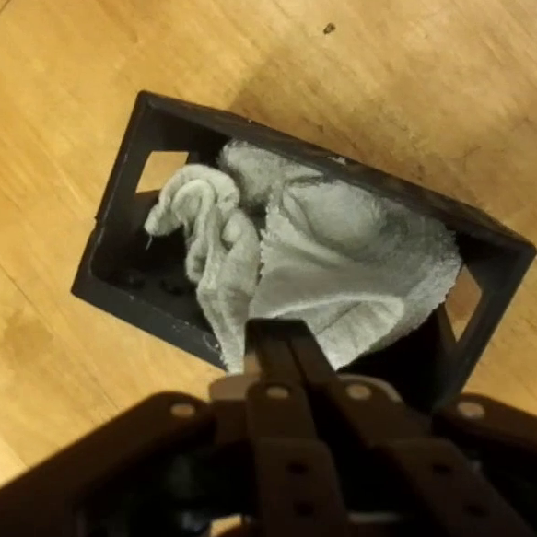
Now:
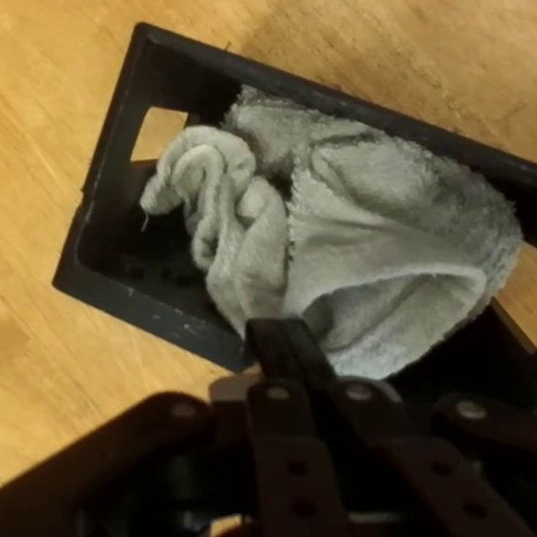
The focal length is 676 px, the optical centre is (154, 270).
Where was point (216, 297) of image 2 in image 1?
[204, 305]
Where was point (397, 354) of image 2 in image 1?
[341, 354]
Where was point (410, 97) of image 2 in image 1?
[381, 137]
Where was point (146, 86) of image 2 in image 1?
[148, 136]
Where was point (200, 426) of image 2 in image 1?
on the gripper
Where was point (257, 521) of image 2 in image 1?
on the gripper
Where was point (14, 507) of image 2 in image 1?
on the gripper
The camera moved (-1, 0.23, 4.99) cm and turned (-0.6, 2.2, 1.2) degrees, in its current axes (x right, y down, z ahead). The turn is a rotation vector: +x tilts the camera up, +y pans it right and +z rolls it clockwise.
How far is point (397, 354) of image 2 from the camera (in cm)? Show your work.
Same point in image 1: (341, 354)
Lens distortion: small
Without the rotation = (341, 354) rotated by (0.6, -2.2, -1.2) degrees = (315, 342)
Disparity in x = 315 − 397 = -82 px
Pixels from centre = 315 − 154 = 161 px
Depth = (focal length × move right − pixels from centre × move ahead) / disparity = (676 × (-1) − 161 × 4.99) / (-82) = (-676 − 803.39) / (-82) = -1479.39 / (-82) = 18.0 cm
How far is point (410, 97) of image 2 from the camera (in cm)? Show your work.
Same point in image 1: (381, 137)
Lens distortion: small
Without the rotation = (381, 137) rotated by (0.6, -2.2, -1.2) degrees = (350, 127)
Disparity in x = 350 − 410 = -60 px
Pixels from centre = 350 − 154 = 196 px
Depth = (focal length × move right − pixels from centre × move ahead) / disparity = (676 × (-1) − 196 × 4.99) / (-60) = (-676 − 978.04) / (-60) = -1654.04 / (-60) = 27.6 cm
